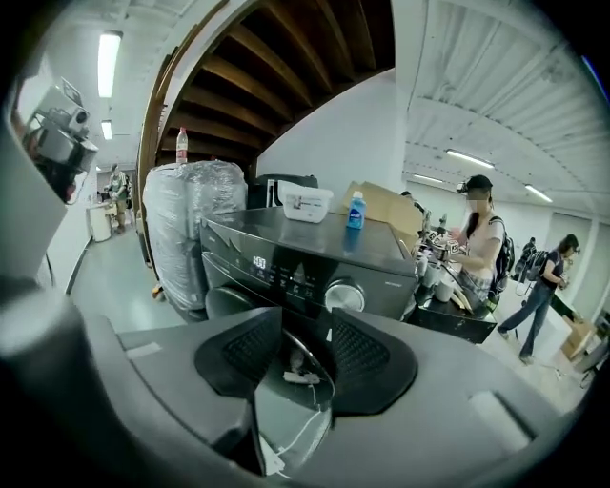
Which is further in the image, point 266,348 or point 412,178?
point 412,178

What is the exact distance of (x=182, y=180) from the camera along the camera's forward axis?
1.790 feet

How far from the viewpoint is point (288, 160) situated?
1.690 m

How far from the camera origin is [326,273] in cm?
22.9

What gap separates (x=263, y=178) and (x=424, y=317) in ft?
5.085

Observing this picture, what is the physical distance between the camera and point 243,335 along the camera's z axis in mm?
62

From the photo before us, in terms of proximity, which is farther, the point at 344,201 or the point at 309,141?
the point at 309,141

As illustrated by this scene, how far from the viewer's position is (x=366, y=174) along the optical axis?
1.424 m

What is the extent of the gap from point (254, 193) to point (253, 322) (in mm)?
1475

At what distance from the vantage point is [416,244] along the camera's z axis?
31.63 inches

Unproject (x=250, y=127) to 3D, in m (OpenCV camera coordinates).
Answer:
(-0.625, -1.250, 1.297)

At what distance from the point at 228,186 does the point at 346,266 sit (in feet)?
2.755

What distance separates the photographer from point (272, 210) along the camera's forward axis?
637 mm

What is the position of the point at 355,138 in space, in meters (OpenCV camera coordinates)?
(0.532, -1.100, 1.334)

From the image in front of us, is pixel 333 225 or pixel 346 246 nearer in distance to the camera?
pixel 346 246

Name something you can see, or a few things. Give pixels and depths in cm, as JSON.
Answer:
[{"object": "dark grey washing machine", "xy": [286, 250], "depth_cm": 25.3}]

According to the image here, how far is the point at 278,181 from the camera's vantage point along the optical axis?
4.012 ft

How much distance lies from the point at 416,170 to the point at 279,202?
573.1 centimetres
